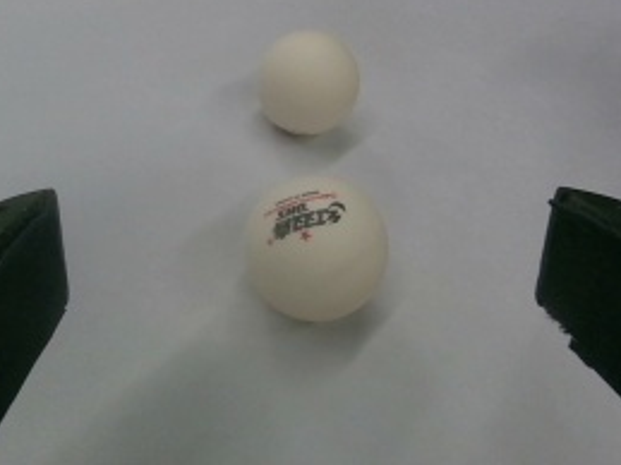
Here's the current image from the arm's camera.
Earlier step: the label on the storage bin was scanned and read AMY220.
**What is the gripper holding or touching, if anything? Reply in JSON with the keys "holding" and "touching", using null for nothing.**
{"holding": null, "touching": null}

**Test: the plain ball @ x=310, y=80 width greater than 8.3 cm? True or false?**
false

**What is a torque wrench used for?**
It tightens nuts and bolts to a set torque.

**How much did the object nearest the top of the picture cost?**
can't tell from the photo

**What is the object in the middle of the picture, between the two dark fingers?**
a white ball with printed markings

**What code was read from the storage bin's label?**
AMY220

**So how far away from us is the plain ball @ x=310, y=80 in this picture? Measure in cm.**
18.8

